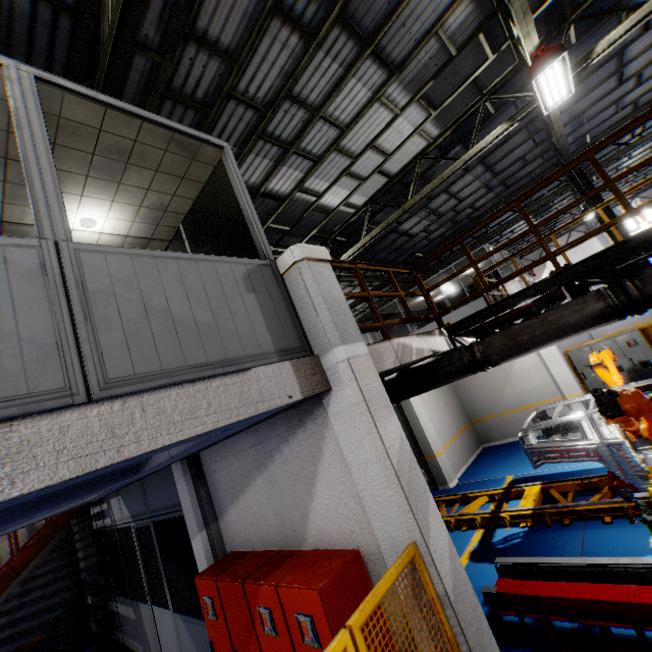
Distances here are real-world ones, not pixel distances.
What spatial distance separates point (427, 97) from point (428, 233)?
7971 mm

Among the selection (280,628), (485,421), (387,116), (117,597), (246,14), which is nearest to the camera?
(280,628)

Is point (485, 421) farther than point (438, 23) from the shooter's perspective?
Yes

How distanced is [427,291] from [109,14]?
19.2 feet

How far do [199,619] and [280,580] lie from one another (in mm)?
3750

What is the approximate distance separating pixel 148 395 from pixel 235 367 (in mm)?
747

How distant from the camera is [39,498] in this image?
13.0 feet

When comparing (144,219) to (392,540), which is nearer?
(392,540)

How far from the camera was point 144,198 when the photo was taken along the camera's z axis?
14.5ft

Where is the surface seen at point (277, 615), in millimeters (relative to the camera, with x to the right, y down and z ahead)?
(-501, 3002, 3377)

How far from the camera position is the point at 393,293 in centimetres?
548

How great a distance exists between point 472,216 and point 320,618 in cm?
1593

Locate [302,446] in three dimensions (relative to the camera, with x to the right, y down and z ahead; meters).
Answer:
(-0.28, 1.43, 3.86)

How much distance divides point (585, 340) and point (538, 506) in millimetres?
24497

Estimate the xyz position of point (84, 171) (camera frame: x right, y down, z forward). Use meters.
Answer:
(-2.78, -1.77, 3.74)

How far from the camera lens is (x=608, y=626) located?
3865 millimetres

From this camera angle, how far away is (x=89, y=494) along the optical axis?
14.6 ft

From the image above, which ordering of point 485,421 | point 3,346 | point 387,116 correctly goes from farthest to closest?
point 485,421 > point 387,116 > point 3,346

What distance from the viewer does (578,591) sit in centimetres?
382

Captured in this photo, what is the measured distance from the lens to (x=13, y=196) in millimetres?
3689

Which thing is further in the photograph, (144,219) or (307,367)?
(144,219)

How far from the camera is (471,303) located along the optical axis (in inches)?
525

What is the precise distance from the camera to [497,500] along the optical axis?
779cm
